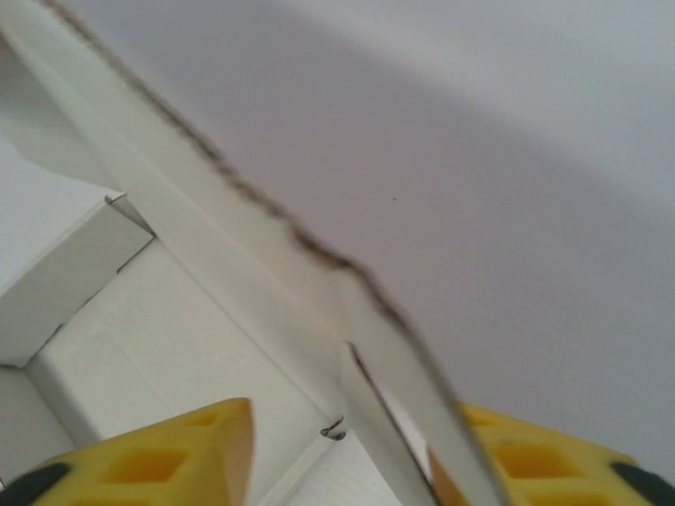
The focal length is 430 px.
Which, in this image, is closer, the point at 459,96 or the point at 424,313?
the point at 424,313

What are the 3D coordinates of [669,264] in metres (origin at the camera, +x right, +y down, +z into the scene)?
(0.152, 0.005, 0.192)

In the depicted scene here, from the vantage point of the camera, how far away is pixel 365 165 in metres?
0.234

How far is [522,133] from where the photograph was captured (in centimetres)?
22.5

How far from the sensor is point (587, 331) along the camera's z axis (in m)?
0.188

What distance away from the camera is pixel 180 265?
0.230 m

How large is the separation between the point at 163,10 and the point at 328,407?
29.3cm

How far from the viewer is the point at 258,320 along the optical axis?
211mm

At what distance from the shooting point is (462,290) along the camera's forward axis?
7.98 inches

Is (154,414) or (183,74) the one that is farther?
(183,74)

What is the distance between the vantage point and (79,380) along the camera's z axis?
218mm

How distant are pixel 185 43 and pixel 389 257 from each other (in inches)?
8.17

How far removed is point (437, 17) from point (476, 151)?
0.099 m

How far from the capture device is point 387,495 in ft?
0.587

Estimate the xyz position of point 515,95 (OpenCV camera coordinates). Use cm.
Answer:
(9.9, -8.8, 23.4)

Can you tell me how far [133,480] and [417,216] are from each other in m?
0.178

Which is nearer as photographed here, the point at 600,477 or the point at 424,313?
the point at 600,477

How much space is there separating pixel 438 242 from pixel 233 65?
17.6 cm

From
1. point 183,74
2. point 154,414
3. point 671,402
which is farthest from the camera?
point 183,74

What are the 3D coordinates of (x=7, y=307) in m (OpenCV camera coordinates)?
(-0.162, 0.027, 0.207)

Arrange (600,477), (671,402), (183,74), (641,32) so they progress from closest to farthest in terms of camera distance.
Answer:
1. (600,477)
2. (671,402)
3. (641,32)
4. (183,74)

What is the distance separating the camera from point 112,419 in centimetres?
20.8
